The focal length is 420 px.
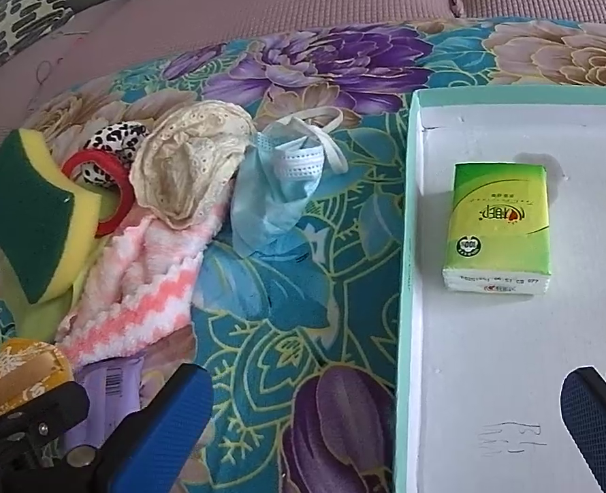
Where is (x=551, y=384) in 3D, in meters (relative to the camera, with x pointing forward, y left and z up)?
(0.144, -0.100, -0.058)

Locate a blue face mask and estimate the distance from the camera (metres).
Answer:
(280, 187), 0.218 metres

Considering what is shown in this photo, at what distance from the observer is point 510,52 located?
0.274 m

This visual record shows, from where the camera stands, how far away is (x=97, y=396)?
0.192 m

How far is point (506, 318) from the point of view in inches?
6.55

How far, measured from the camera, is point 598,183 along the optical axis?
0.607 feet

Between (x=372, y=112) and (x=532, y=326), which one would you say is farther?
(x=372, y=112)

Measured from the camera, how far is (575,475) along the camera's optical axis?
12.0 centimetres

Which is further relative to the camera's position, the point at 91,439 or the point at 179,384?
the point at 91,439

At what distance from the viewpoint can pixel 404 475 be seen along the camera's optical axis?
0.125 meters

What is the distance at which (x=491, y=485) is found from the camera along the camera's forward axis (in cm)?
13.1

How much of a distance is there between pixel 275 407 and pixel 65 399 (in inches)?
3.79

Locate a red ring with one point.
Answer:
[97,189]

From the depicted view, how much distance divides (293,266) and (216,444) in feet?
0.322

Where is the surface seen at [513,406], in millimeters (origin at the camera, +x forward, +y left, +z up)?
(145, -83, -66)

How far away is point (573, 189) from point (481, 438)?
14.0 centimetres

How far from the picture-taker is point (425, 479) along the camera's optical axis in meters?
0.142

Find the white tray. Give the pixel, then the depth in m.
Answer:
(410, 281), 0.171 m

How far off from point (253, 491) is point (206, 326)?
0.088m

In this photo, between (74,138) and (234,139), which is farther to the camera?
(74,138)
